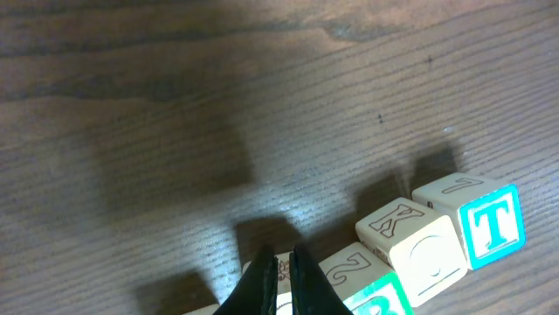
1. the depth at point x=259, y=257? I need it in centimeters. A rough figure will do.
8 cm
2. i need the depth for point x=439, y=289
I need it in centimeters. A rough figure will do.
12 cm
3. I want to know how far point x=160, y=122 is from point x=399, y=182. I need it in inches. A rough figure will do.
4 in
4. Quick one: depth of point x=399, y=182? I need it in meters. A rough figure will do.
0.14 m
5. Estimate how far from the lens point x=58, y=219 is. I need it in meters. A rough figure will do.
0.11 m
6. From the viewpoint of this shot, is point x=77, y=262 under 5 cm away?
no
